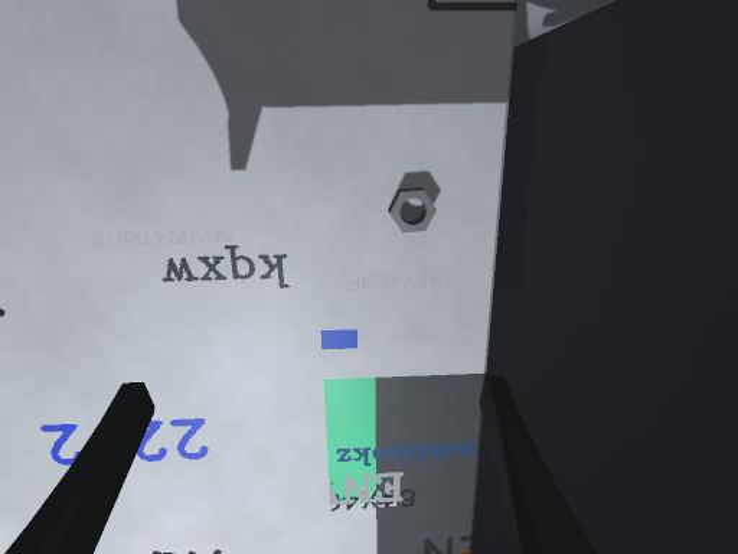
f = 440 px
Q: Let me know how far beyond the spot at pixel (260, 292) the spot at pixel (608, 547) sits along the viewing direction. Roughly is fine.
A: The spot at pixel (608, 547) is 121 centimeters farther back.
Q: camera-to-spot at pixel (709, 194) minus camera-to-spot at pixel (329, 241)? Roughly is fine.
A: The spot at pixel (709, 194) is farther by 85 centimeters.
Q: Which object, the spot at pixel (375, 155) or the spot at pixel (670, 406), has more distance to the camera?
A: Farther: the spot at pixel (670, 406)
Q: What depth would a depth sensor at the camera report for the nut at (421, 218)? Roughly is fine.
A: About 21 centimeters.
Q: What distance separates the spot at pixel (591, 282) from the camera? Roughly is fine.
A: Around 113 centimeters.
